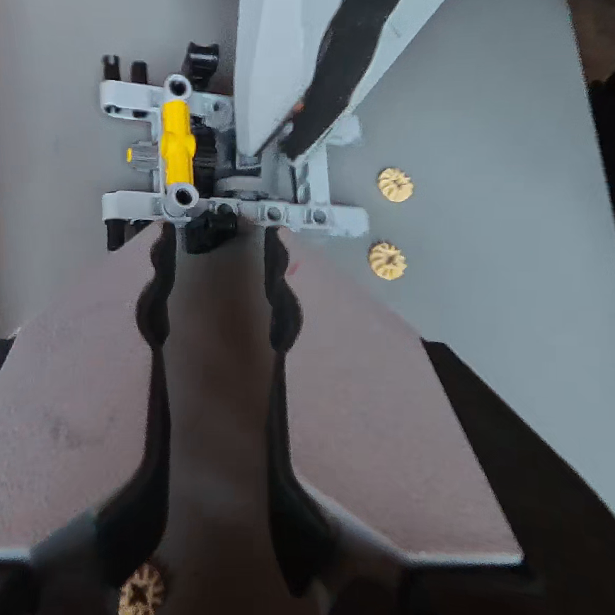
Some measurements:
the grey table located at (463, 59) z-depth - 24.5 centimetres
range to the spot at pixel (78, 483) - 6.8 centimetres
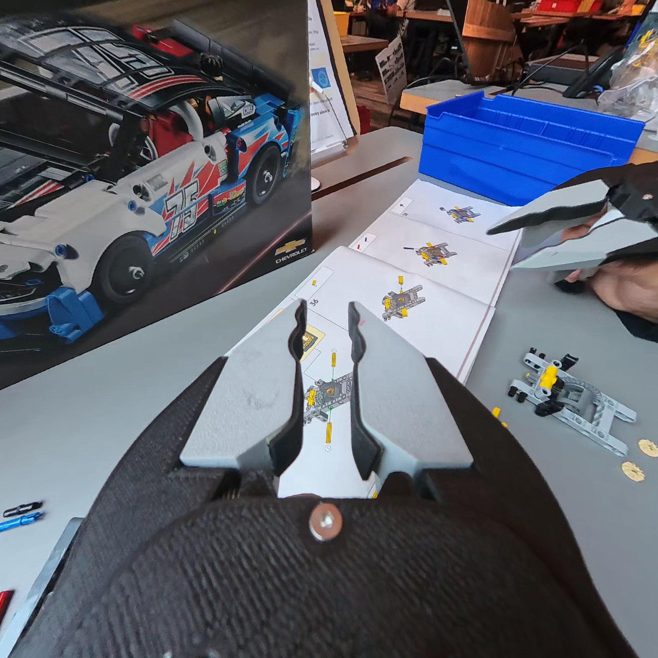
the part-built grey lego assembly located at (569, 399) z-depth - 22.4 centimetres
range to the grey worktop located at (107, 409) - 22.5 centimetres
